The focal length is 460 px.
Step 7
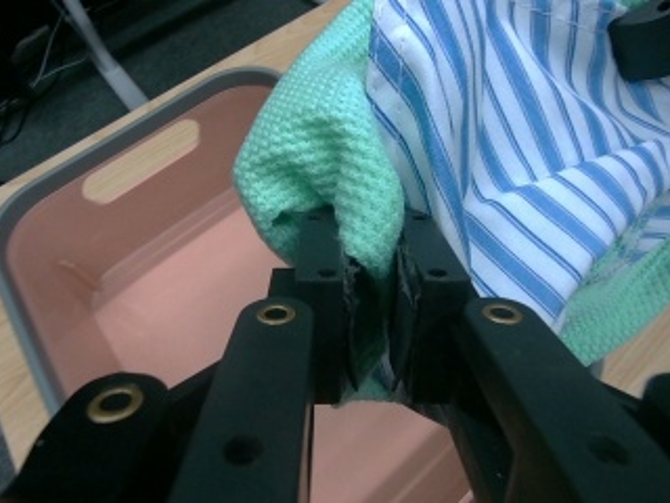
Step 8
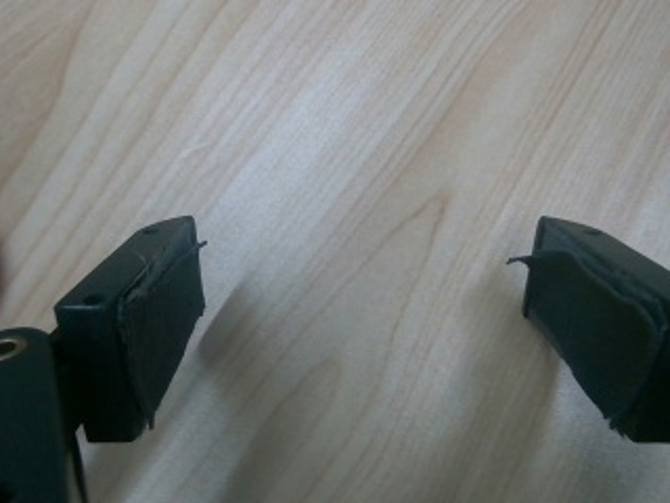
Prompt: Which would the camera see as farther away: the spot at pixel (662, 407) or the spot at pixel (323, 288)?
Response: spot at pixel (323, 288)

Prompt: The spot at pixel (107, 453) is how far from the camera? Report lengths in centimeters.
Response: 9.9

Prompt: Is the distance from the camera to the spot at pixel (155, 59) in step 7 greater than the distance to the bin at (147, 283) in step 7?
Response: Yes.

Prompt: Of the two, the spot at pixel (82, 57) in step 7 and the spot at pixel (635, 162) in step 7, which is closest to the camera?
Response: spot at pixel (635, 162) in step 7

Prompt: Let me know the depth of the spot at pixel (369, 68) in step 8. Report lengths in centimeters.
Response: 13.3

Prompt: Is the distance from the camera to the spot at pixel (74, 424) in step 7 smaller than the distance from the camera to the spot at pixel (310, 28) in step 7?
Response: Yes.

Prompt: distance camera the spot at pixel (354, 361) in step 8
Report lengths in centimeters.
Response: 10.3

